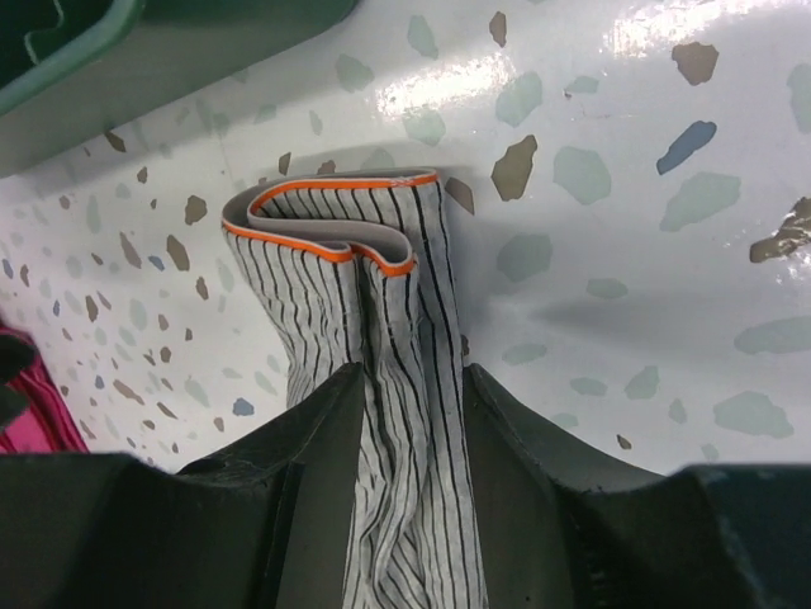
The pink cloth @ (43, 428) would vanish from the frame earliest under a pan in which direction, right or left? Right.
Is it true that the part of the pink cloth @ (43, 428) is anywhere but the left half of the image? No.
